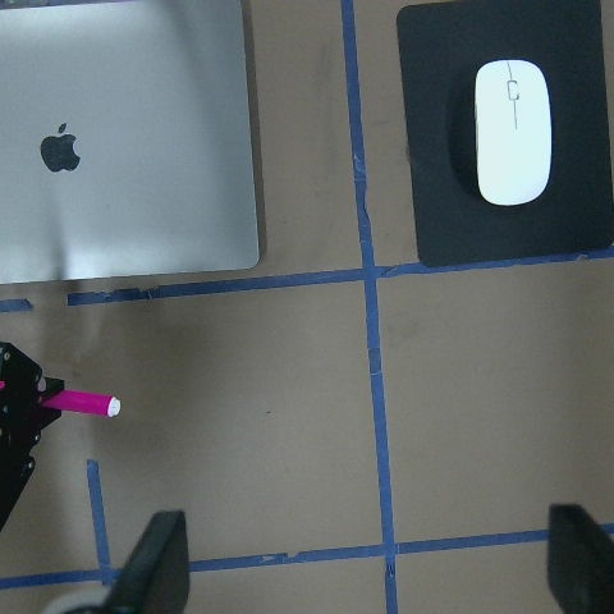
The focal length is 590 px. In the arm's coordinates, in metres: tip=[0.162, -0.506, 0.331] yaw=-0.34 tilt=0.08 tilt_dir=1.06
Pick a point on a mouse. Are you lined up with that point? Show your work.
Mouse: pixel (512, 99)
Where the gripper would land: (330, 364)
Error right in the picture ≈ 0.143 m
Error up in the picture ≈ 0.208 m
Picture right, in the arm's axes = (cos(yaw), sin(yaw)) = (cos(-0.34), sin(-0.34)) = (0.943, -0.333)
Picture up, in the arm's axes = (-sin(yaw), cos(yaw)) = (0.333, 0.943)
Move = error right × picture right + error up × picture up = 0.143 × (0.943, -0.333) + 0.208 × (0.333, 0.943) = (0.204, 0.149) m
New position = tip + move = (0.162, -0.506) + (0.204, 0.149) = (0.366, -0.357) m
Distance to move = √(0.204² + 0.149²) = 0.253 m
Lined up (within 0.02 m)? 0.253 ≥ 0.02, so no
